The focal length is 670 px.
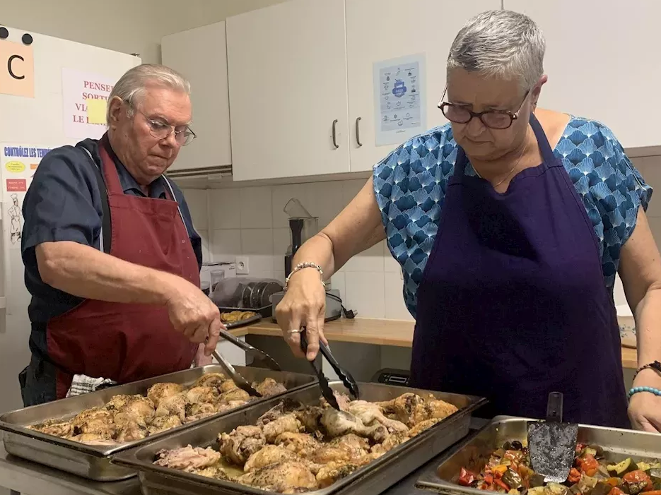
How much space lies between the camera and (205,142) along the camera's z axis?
134 inches

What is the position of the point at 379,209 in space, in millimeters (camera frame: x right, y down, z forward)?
(108, -85, 1488)

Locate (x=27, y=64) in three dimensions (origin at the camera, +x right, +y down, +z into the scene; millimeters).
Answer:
(-1060, -642, 2365)

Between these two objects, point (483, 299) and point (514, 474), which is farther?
point (483, 299)

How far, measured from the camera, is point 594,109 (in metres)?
2.35

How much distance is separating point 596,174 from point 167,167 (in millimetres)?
1108

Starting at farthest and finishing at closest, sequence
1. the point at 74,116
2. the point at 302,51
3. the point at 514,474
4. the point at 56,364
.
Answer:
the point at 302,51, the point at 74,116, the point at 56,364, the point at 514,474

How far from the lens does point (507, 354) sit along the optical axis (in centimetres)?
127

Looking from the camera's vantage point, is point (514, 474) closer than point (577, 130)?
Yes

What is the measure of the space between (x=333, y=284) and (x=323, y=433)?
2.37 meters

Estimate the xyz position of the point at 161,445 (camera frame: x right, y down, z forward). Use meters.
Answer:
(-0.26, 0.31, 1.04)

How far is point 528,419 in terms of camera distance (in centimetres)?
107

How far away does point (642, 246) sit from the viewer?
52.5 inches

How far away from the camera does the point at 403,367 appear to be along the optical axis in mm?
3259

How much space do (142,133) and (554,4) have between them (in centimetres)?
155

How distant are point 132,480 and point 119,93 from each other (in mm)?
1116

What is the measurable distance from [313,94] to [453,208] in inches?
70.2

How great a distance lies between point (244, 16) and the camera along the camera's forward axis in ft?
10.5

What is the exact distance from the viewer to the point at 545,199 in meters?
1.29

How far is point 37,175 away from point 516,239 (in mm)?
1127

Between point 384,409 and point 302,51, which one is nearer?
point 384,409

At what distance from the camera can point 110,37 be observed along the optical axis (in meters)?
3.45

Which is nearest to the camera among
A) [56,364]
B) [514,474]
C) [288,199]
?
[514,474]
